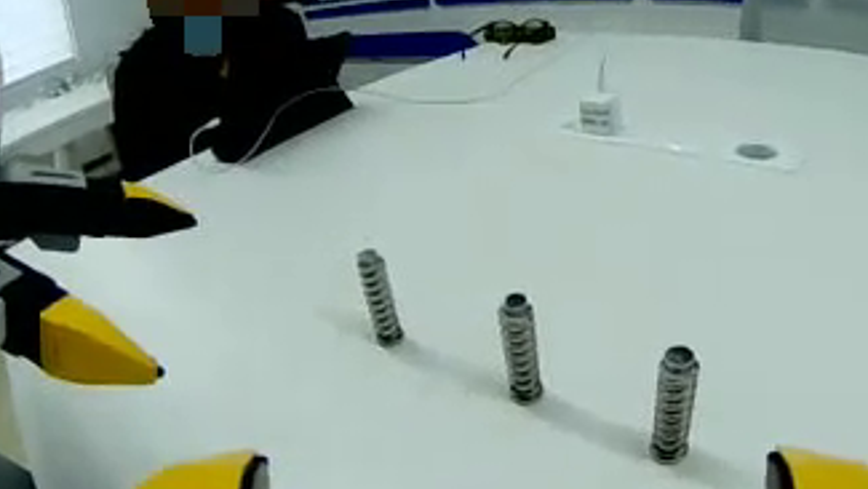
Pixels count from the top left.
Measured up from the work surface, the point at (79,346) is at 10.9 cm.
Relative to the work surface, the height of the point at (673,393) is 4.3 cm.
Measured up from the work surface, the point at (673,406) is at 3.5 cm.
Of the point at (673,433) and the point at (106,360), the point at (106,360) is higher.
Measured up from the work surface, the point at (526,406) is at 0.0 cm.
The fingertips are 9.3 cm off the work surface.
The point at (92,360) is 10.3 cm above the work surface.
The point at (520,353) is 3.1 cm above the work surface.
